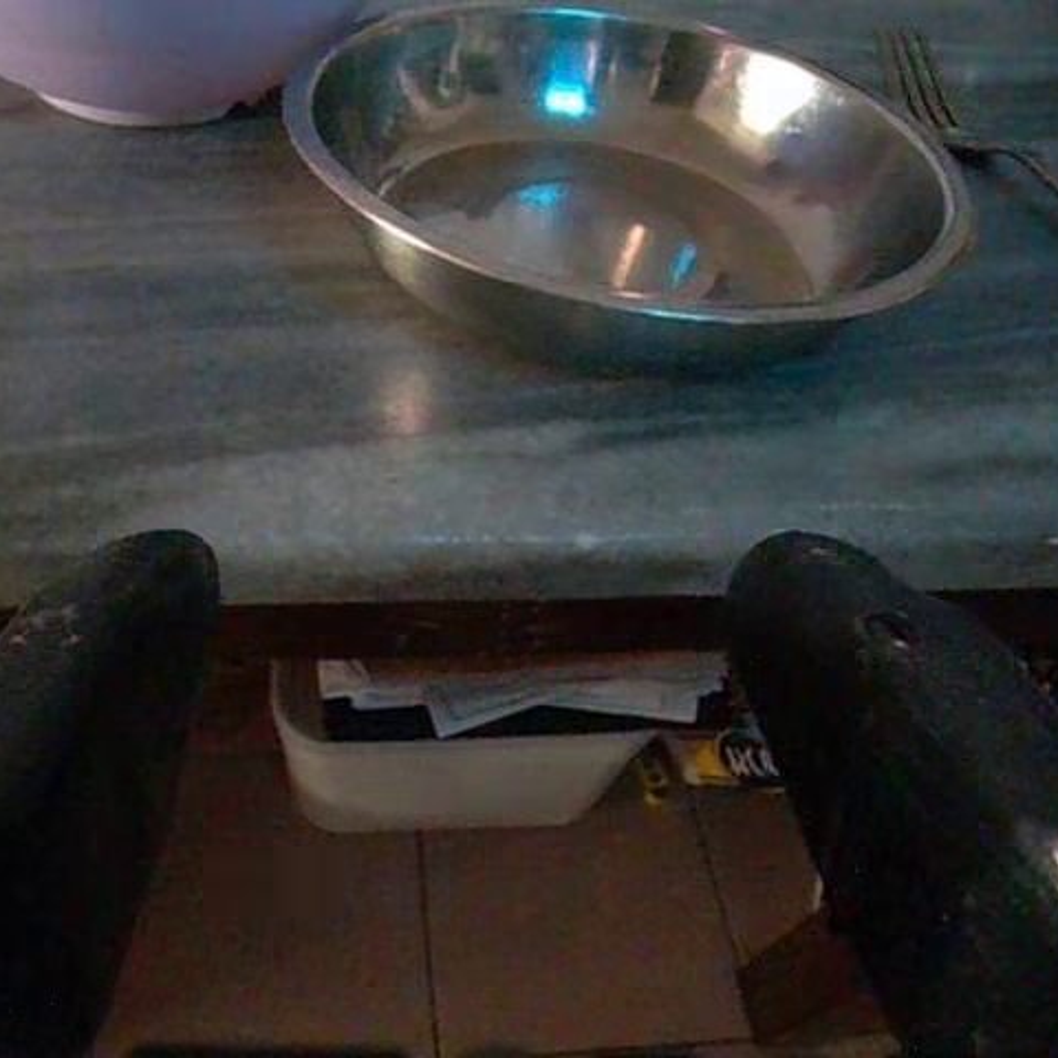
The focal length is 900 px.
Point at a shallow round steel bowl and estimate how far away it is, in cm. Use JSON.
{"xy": [624, 179], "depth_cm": 23.4}
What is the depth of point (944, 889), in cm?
6.2
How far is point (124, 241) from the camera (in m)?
0.200
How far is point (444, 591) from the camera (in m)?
0.159
